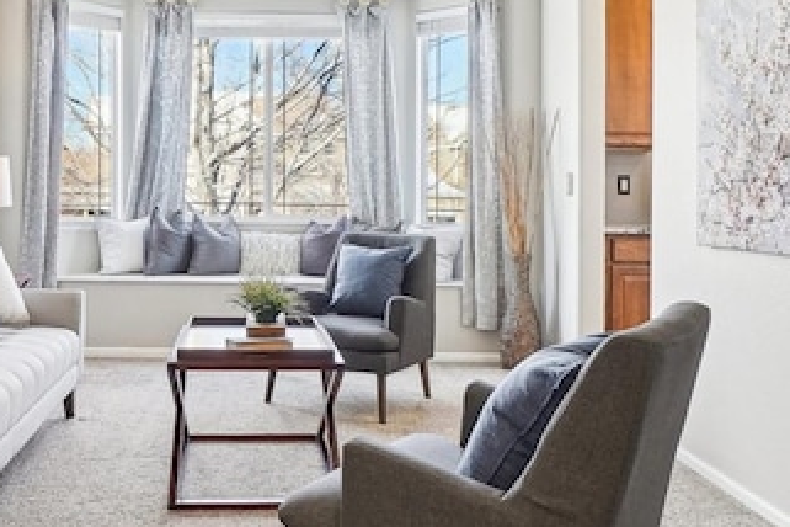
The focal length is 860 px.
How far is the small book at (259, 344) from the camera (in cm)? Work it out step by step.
Opposite edges: (225, 345), (293, 344)
Actual size ≈ 26.7 cm
Apparent size = √((293 - 225)² + (345 - 344)²) = 68 px
Distance from the camera = focal length · actual size / apparent size = 860 · 26.7 / 68 = 337.7 cm
